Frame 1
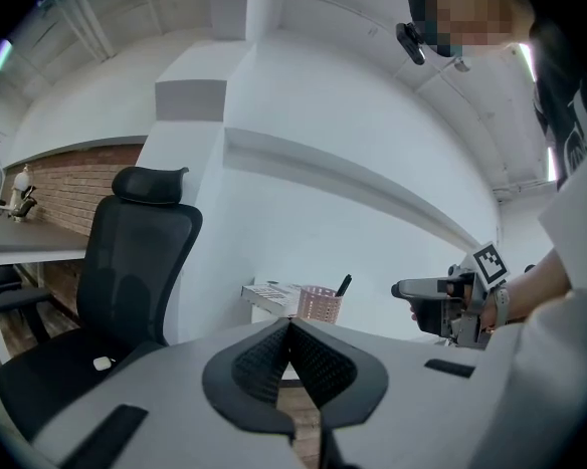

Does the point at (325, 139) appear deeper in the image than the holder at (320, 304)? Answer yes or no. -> yes
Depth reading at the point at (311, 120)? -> 76 cm
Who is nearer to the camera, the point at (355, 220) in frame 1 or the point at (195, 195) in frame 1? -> the point at (195, 195) in frame 1
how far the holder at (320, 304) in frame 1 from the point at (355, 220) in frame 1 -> 82 cm
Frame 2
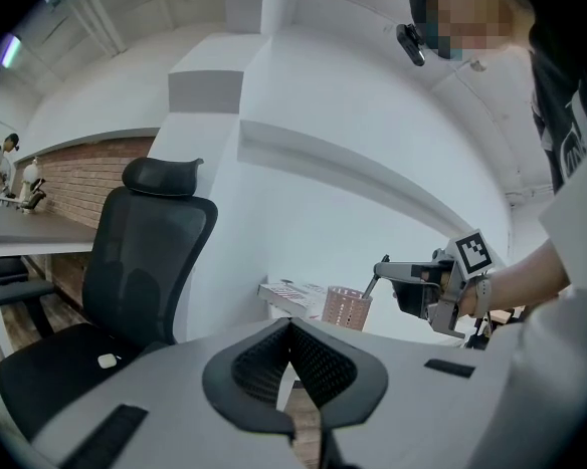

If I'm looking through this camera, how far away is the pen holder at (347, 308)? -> 23 cm
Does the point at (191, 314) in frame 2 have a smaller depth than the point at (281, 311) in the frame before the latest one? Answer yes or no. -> no
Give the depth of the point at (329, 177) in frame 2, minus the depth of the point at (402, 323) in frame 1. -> -15 cm
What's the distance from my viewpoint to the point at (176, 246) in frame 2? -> 39 cm
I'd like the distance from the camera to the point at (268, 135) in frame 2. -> 73 cm
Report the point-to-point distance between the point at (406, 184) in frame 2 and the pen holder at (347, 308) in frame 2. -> 103 cm
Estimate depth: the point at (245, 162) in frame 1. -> 82 cm
